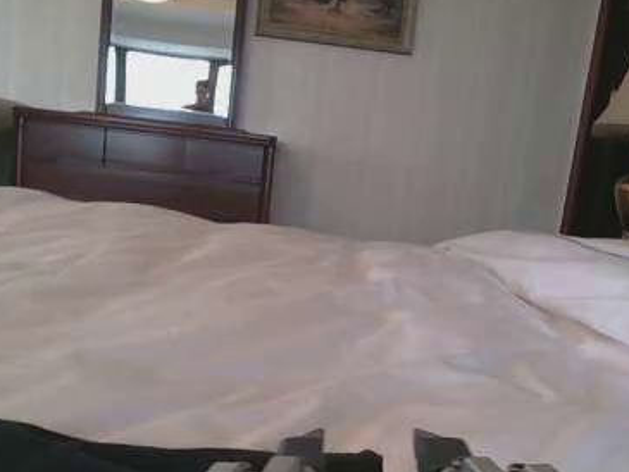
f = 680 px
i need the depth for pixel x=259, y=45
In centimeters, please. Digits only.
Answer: 357
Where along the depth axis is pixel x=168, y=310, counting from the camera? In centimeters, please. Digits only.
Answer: 64
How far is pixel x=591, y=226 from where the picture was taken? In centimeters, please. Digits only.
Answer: 352
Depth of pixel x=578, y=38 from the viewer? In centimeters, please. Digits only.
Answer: 360
